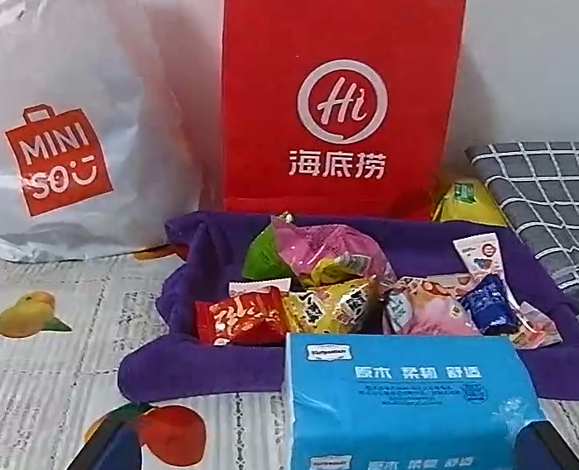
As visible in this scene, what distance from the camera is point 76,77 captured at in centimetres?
39.0

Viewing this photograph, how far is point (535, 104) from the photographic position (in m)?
0.60

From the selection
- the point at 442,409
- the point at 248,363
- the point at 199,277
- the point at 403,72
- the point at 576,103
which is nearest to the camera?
the point at 442,409

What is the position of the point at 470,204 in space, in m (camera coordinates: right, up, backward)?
(0.202, 0.037, -0.547)

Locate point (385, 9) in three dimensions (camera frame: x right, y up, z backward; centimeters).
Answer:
(8.3, 20.9, -42.9)

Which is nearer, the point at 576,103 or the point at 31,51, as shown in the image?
the point at 31,51

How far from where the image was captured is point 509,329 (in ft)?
1.18

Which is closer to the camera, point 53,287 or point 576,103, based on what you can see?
point 53,287

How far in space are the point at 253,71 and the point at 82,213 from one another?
0.21 metres

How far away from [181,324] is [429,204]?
308mm

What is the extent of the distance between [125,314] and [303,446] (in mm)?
225

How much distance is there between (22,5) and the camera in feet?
1.10

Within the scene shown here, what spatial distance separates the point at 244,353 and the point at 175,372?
0.05 meters

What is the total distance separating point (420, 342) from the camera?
1.034 ft

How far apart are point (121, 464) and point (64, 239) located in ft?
1.41

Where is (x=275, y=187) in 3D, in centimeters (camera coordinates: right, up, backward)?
(-1.4, 4.8, -51.3)

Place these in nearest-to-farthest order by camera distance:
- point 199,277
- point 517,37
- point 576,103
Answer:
point 199,277
point 517,37
point 576,103

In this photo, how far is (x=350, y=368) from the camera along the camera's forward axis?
29.0 cm

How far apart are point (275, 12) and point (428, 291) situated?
0.897 feet

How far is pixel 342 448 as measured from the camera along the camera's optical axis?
0.836 feet

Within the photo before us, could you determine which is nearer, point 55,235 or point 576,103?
point 55,235

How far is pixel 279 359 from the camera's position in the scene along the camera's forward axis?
1.113 feet

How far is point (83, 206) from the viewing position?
1.487 feet
